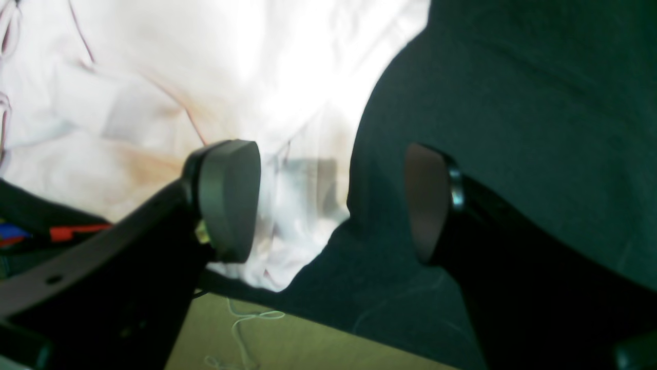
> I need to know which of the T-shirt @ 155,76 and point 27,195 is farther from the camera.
Point 27,195
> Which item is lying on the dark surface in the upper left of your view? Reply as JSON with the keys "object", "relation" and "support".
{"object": "white cloth", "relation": "on", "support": "dark surface"}
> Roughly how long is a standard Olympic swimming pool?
50 metres
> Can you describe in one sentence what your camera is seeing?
My two dark gripper fingers are reaching over a crumpled pale cloth with thin reddish-brown lines, spread on a dark surface.
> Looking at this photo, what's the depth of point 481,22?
160 mm
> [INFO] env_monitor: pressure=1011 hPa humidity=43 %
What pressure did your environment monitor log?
The logged pressure was 1011 hPa.
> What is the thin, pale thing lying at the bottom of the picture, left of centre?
A piece of string or thread
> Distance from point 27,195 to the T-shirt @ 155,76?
139 mm
